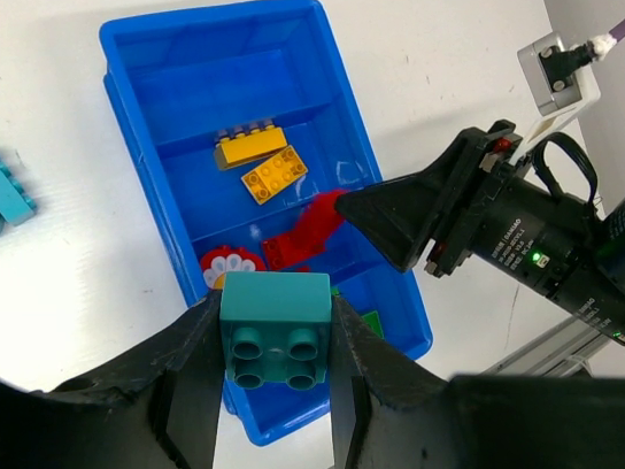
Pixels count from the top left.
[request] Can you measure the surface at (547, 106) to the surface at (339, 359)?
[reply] about 22.3 cm
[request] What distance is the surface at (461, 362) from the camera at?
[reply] about 55.5 cm
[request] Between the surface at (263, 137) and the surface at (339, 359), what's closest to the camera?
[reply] the surface at (339, 359)
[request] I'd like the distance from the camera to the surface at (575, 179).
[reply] about 68.3 cm
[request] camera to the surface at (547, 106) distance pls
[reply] about 25.7 cm
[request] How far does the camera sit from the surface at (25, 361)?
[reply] about 35.3 cm
